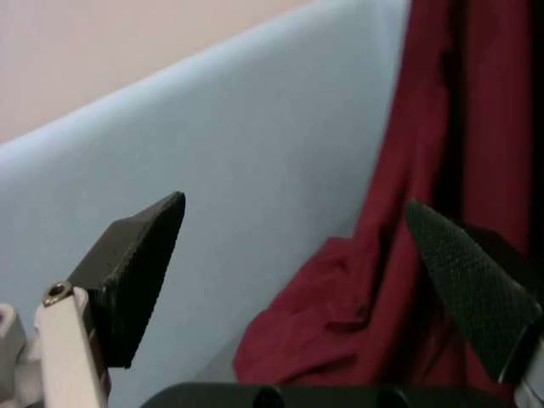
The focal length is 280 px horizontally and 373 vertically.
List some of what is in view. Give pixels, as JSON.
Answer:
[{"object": "pale blue sofa", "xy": [212, 171]}, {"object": "garment", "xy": [409, 171]}]

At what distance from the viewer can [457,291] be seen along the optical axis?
91 mm

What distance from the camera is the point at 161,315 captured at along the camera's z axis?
44.9 cm
